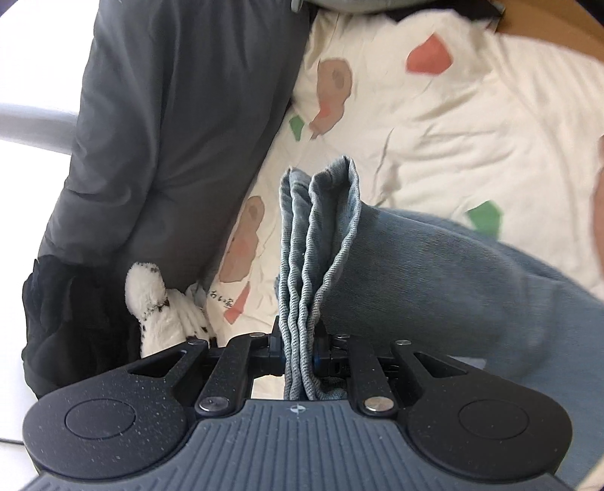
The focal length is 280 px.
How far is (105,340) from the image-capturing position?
486mm

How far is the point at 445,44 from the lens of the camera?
26.1 cm

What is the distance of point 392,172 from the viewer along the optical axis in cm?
36.4

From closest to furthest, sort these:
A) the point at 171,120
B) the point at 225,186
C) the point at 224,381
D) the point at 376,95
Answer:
1. the point at 224,381
2. the point at 376,95
3. the point at 171,120
4. the point at 225,186

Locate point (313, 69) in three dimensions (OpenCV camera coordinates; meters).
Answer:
(0.028, -0.332, 0.424)

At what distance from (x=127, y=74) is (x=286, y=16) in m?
0.30

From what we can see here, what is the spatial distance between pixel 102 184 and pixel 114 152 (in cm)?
7.3

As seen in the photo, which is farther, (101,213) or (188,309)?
(188,309)

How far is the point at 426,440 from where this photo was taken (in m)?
0.04

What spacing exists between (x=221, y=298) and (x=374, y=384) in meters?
0.59

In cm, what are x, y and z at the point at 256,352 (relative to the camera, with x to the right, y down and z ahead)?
(-1.4, 3.4, 9.1)

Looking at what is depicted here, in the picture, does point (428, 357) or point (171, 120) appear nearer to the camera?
point (428, 357)

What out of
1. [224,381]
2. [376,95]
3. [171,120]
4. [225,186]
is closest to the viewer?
[224,381]

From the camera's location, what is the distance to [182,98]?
41.8cm

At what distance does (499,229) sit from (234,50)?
0.50m

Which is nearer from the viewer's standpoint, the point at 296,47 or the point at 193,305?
the point at 296,47

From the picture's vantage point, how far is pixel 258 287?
1.781 feet

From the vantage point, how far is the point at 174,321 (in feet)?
1.79

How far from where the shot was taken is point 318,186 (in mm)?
108

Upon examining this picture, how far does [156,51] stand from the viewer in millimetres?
339

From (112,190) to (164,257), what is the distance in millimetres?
201

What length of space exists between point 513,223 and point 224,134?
50.2 centimetres

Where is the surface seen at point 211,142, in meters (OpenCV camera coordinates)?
(-0.170, -0.217, 0.495)
